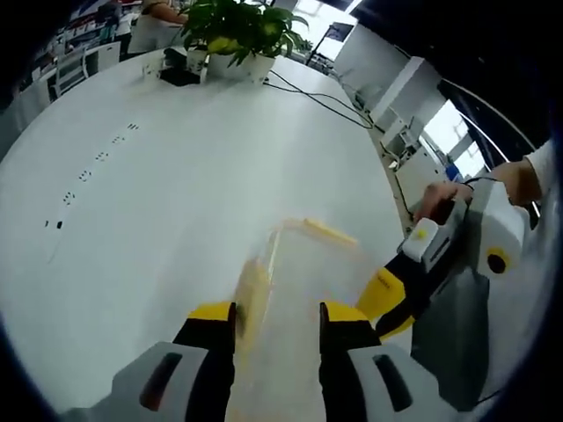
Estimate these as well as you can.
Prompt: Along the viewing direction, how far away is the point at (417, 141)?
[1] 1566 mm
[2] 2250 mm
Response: 2

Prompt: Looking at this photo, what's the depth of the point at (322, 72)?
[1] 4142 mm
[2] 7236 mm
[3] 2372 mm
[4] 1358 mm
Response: 3

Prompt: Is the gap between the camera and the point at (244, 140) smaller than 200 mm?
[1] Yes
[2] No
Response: 2

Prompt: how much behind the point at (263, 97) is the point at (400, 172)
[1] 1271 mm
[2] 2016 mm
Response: 2

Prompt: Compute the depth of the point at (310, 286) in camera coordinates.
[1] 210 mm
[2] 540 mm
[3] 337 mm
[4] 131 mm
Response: 1

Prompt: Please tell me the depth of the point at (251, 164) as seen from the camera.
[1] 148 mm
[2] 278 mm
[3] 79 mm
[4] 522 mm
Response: 2

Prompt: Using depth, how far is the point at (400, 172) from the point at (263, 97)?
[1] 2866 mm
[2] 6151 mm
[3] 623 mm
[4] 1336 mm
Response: 1

